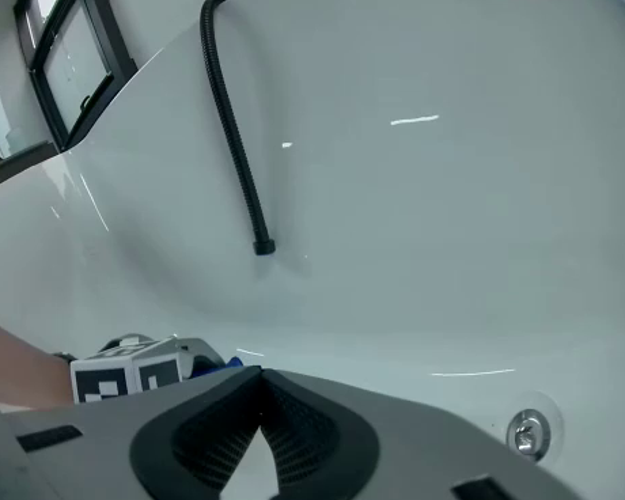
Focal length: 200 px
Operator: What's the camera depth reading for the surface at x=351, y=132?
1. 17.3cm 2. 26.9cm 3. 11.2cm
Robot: 1
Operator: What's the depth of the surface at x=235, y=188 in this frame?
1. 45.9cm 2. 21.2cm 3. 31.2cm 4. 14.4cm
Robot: 2
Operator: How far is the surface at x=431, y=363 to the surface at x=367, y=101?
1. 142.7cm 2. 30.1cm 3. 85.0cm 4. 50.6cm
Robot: 2
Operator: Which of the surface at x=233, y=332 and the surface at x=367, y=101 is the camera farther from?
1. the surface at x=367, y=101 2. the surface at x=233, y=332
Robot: 2
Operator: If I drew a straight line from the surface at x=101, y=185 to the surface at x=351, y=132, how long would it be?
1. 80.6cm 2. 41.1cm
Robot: 2
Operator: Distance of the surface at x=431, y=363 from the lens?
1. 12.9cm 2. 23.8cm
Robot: 2
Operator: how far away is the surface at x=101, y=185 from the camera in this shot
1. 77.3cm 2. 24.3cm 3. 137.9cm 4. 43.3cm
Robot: 2
